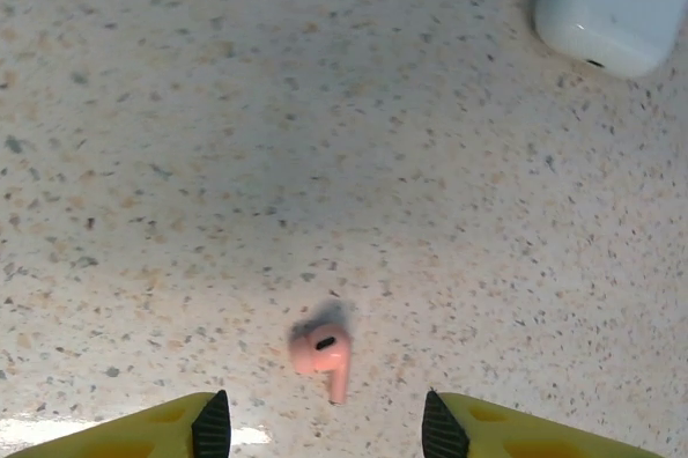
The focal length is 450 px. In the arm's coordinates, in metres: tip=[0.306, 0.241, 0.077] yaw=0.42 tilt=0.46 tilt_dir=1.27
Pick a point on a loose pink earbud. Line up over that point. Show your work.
Loose pink earbud: at (322, 355)
Going straight down, the gripper lands at: (264, 326)
Offset right in the picture: about 0.017 m
Offset up in the picture: about -0.009 m
Picture right, in the arm's axes = (cos(yaw), sin(yaw)) = (cos(0.42), sin(0.42)) = (0.913, 0.408)
Picture up, in the arm's axes = (-sin(yaw), cos(yaw)) = (-0.408, 0.913)
Move = offset right * picture right + offset up * picture up = 0.017 * (0.913, 0.408) + (-0.009) * (-0.408, 0.913) = (0.019, -0.001) m
New position = tip + move = (0.306, 0.241) + (0.019, -0.001) = (0.325, 0.240) m
Length of the move = sqrt(0.019^2 + (-0.001)^2) = 0.019 m
Lined up before moving (within 0.02 m)? 0.019 < 0.02, so yes
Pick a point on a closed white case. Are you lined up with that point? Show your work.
Closed white case: at (609, 14)
Going straight down, the gripper lands at: (264, 326)
Offset right in the picture: about 0.121 m
Offset up in the picture: about 0.107 m
Picture right, in the arm's axes = (cos(yaw), sin(yaw)) = (cos(0.42), sin(0.42)) = (0.913, 0.408)
Picture up, in the arm's axes = (-sin(yaw), cos(yaw)) = (-0.408, 0.913)
Move = offset right * picture right + offset up * picture up = 0.121 * (0.913, 0.408) + 0.107 * (-0.408, 0.913) = (0.067, 0.147) m
New position = tip + move = (0.306, 0.241) + (0.067, 0.147) = (0.373, 0.388) m
Length of the move = sqrt(0.067^2 + 0.147^2) = 0.162 m
Lined up (within 0.02 m)? 0.162 >= 0.02, so no
